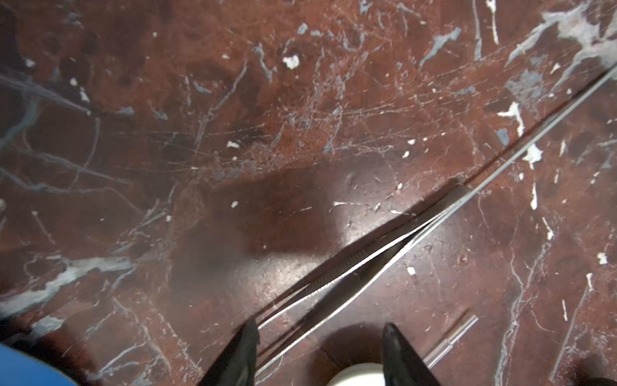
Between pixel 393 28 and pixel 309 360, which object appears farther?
pixel 309 360

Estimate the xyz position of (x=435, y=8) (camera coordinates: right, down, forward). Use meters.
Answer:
(0.055, -0.074, 0.107)

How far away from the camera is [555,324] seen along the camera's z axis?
150 millimetres

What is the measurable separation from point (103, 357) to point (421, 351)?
17.4 cm

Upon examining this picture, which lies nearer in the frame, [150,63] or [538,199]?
[150,63]

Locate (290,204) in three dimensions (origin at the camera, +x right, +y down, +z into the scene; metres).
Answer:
(-0.008, 0.005, 0.123)

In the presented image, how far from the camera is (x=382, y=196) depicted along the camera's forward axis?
0.125 meters

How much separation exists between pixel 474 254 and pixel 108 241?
7.28 inches

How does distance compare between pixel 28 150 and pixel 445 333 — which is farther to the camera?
pixel 445 333

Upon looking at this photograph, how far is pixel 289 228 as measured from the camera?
4.94 inches

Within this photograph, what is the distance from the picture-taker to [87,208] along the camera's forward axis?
0.118 meters

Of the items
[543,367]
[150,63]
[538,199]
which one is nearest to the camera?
[150,63]

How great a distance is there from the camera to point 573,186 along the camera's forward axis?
0.426 ft

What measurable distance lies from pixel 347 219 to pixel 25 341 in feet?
0.551

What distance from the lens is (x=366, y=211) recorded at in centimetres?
12.6

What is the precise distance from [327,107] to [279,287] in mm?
87

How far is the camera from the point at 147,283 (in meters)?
0.127

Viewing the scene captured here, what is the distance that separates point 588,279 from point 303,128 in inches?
7.41

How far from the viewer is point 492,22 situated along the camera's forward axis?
10.9 centimetres

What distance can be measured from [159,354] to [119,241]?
2.40 inches

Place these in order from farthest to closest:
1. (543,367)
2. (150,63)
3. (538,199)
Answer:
(543,367)
(538,199)
(150,63)

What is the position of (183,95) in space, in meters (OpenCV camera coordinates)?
(-0.053, -0.039, 0.109)

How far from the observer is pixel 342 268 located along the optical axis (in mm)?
132
